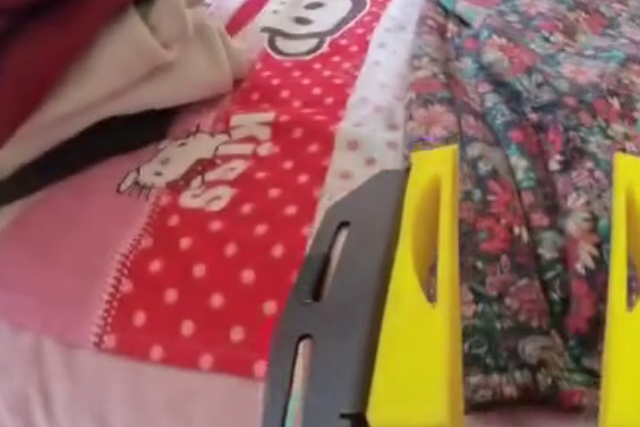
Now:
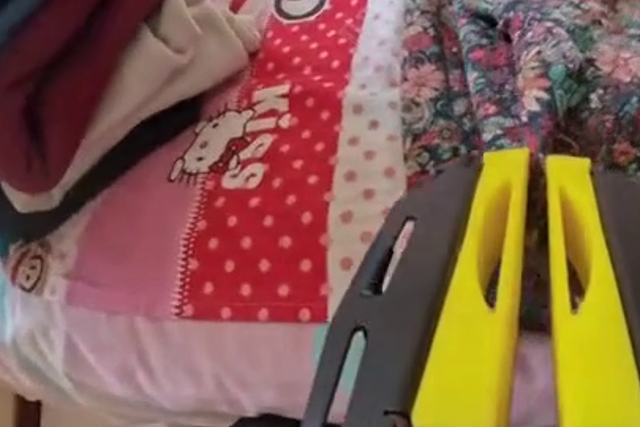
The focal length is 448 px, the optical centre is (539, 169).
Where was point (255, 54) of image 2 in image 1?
[240, 81]
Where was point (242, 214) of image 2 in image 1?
[199, 237]
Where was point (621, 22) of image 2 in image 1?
[635, 92]
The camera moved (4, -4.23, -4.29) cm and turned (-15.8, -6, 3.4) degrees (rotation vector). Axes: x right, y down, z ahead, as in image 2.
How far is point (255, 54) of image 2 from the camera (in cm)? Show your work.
Match in image 1: (240, 81)
Lens distortion: too large to triangulate
Depth ≈ 36.3 cm
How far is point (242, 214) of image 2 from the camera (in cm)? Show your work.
Match in image 1: (199, 237)
Lens distortion: too large to triangulate
Depth ≈ 26.7 cm
